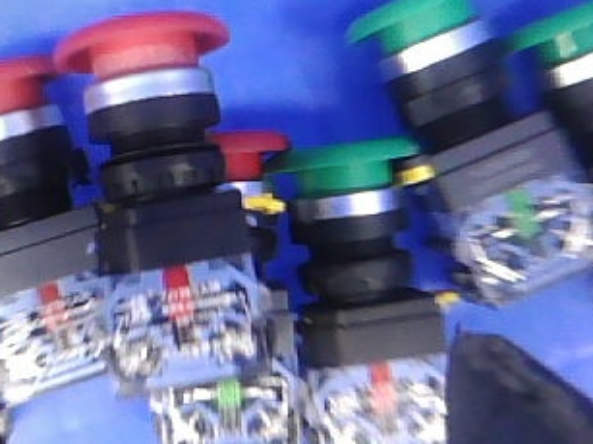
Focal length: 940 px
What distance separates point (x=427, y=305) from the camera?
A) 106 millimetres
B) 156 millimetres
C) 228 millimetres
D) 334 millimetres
C
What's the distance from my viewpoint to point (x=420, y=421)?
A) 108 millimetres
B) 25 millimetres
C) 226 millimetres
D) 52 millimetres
C
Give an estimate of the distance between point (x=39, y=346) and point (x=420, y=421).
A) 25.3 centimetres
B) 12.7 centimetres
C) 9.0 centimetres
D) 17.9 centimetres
C
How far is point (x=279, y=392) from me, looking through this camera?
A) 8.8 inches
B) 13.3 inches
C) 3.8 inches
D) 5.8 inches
A
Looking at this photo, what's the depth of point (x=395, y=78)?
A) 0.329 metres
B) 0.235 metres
B
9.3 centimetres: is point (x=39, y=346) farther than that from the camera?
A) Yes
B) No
A
